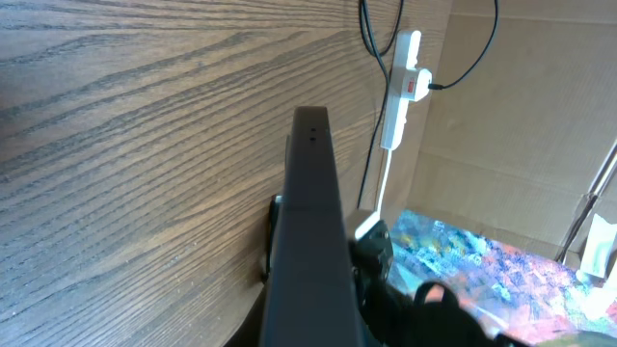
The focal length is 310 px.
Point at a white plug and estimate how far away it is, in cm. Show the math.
Location: (410, 78)
Edge pixels: (400, 141), (418, 31)
Span in pixels = √((418 - 400)² + (141 - 31)²) = 111 px
Actual span ≈ 19.6 cm
Distance from the camera = focal length · actual span / span in pixels = 310 · 19.6 / 111 = 54.7 cm
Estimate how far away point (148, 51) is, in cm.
17.0
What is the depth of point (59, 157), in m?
0.147
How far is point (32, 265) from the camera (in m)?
0.151
